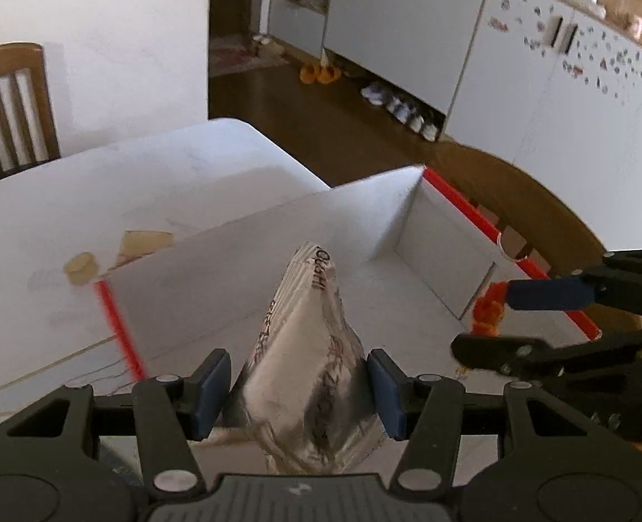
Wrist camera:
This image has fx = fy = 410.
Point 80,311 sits 323 millimetres from the camera.
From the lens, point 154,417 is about 79 millimetres away.
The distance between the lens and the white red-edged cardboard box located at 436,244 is 373 millimetres.
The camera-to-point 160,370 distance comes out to 300 millimetres.
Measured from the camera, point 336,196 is 311 millimetres away.
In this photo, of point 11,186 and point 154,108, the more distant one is point 154,108.
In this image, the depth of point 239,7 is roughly 2601 millimetres.
